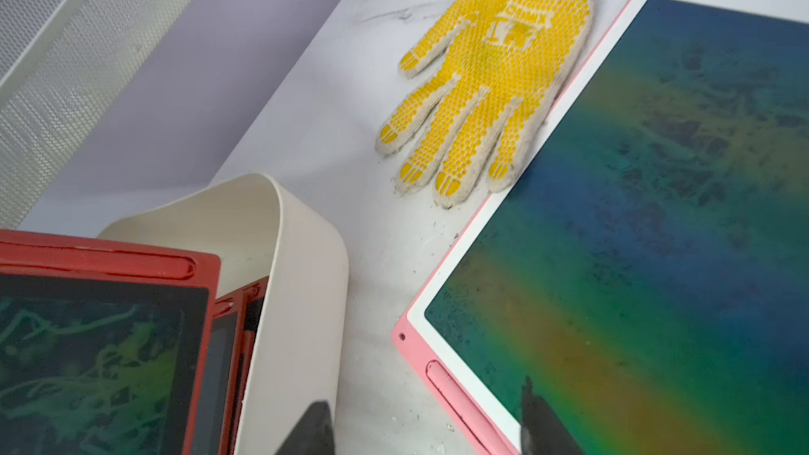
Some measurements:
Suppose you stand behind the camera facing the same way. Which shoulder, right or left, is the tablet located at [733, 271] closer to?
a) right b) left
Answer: a
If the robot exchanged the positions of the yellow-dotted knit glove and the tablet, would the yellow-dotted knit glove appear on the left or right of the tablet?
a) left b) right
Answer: b
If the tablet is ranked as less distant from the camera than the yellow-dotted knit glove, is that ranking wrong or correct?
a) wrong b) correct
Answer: b
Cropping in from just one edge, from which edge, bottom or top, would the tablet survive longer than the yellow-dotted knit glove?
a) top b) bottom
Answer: a
